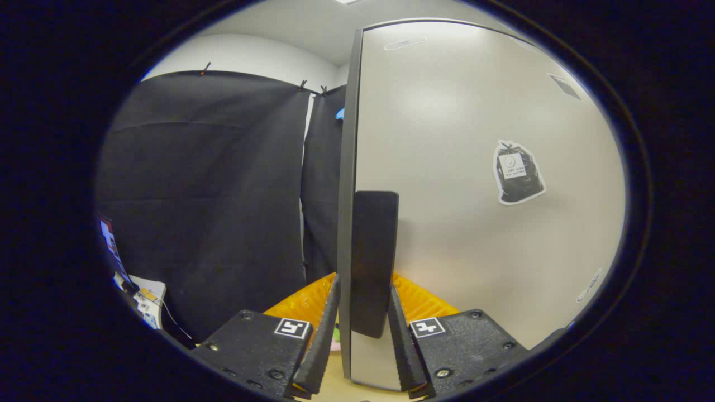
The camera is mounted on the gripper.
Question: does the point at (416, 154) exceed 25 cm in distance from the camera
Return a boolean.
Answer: false

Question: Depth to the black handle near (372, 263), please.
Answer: 11.3 cm

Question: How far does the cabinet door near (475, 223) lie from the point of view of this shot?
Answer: 9.8 cm

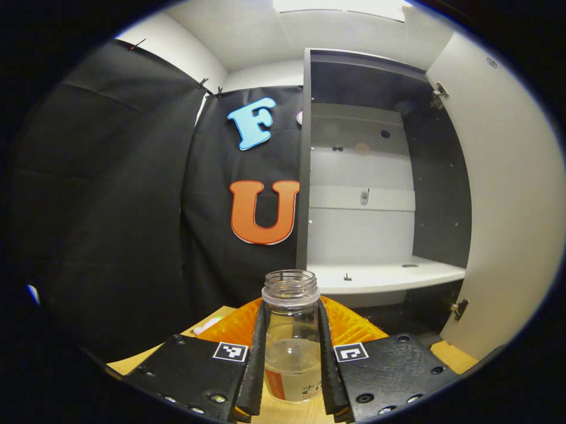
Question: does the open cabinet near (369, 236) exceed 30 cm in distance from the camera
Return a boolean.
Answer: true

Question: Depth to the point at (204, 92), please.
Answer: 83.5 cm

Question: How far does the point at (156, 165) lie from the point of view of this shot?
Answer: 67.6 cm

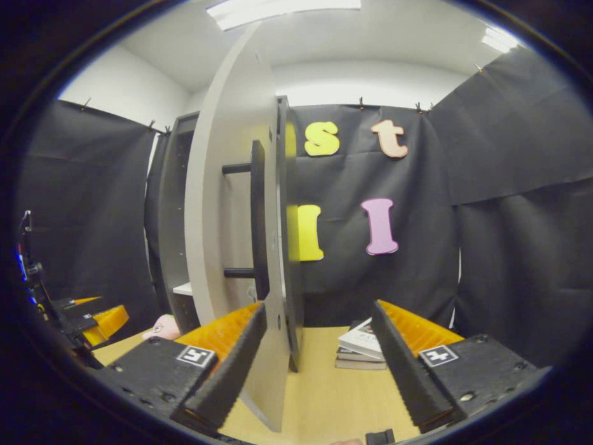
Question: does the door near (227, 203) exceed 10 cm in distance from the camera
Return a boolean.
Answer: true

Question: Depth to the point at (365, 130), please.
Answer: 99.9 cm

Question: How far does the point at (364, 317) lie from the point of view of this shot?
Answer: 92.0 cm

